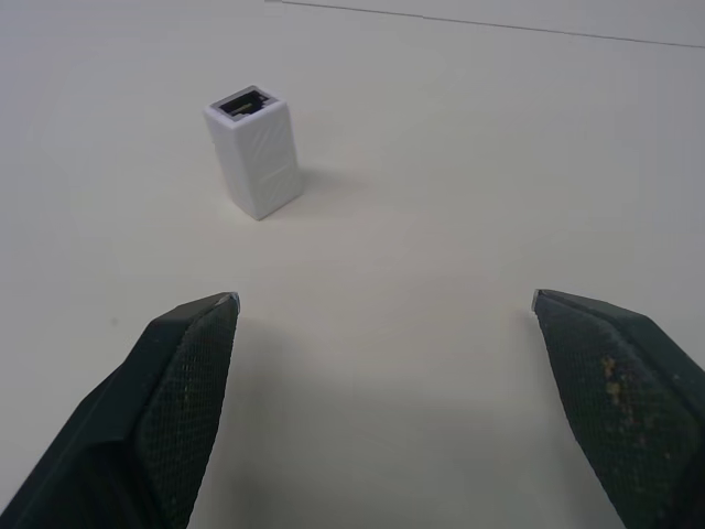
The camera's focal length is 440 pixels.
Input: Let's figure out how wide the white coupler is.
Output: about 2.4 cm
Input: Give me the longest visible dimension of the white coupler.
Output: about 3.7 cm
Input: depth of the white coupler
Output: about 12.5 cm
